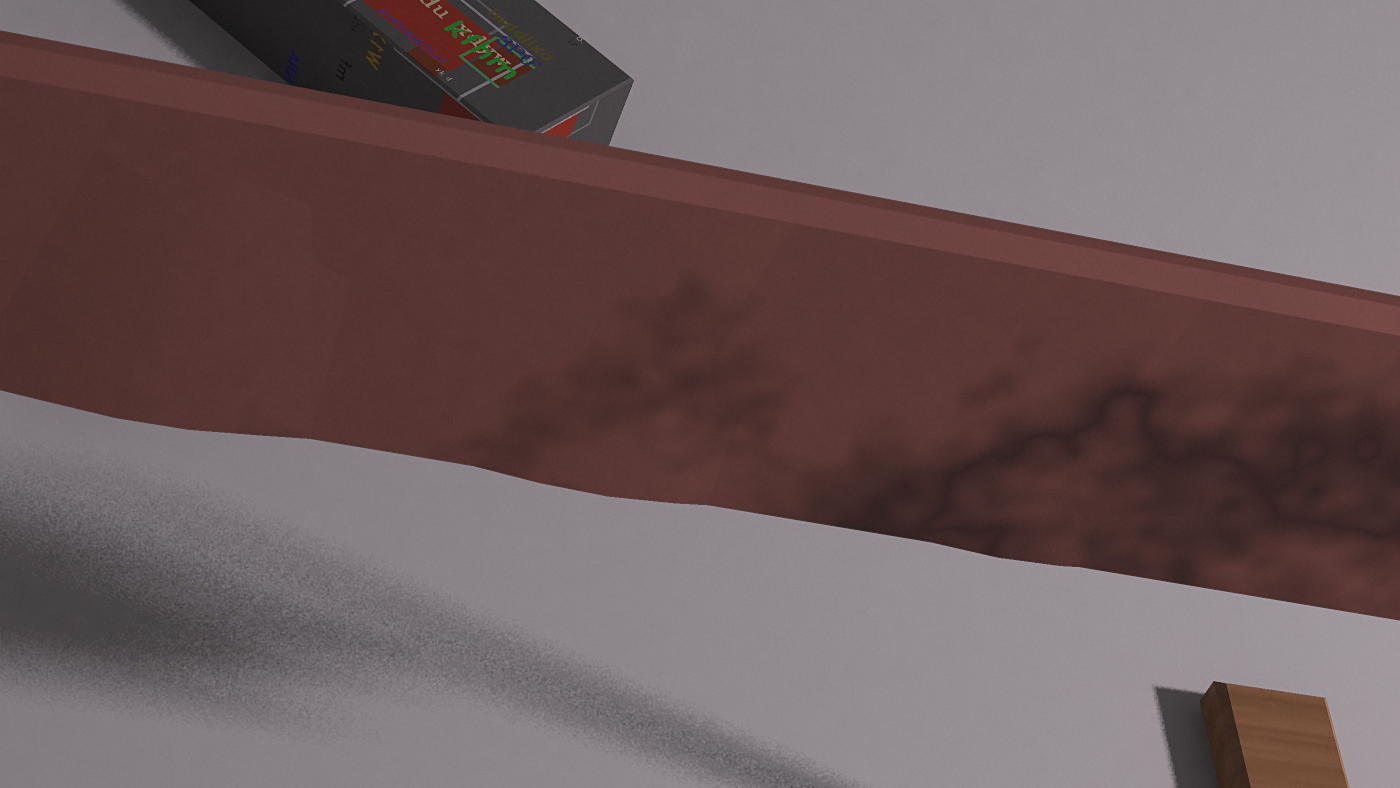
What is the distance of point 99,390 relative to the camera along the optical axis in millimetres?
487

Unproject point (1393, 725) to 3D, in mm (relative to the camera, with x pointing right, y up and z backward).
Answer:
(171, -82, -735)

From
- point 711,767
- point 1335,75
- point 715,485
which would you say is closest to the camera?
point 715,485

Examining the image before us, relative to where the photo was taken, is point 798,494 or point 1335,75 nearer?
point 798,494

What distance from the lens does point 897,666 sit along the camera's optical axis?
27.47 inches

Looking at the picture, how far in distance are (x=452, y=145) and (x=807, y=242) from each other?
60 mm

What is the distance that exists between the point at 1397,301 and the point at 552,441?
0.478 feet

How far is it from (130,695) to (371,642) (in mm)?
56

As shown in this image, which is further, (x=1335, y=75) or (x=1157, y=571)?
(x=1335, y=75)

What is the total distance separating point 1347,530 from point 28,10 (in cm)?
38.4

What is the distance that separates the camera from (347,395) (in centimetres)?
49.4

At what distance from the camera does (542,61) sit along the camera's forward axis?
2.466ft

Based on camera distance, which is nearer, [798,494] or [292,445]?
[798,494]

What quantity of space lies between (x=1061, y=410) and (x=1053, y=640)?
21.9 centimetres

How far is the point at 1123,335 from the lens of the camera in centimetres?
49.8

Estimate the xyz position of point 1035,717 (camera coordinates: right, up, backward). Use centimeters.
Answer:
(7.9, -7.6, -70.0)

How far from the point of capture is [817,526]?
72.1cm

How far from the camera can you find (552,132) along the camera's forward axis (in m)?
0.74

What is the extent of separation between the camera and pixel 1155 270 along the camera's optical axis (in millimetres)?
493

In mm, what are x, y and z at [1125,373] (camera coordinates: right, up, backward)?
(72, 3, -504)

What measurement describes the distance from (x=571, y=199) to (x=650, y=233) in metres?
0.01

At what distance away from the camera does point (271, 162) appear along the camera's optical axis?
0.46m

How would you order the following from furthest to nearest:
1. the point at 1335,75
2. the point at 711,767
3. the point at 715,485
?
the point at 1335,75, the point at 711,767, the point at 715,485
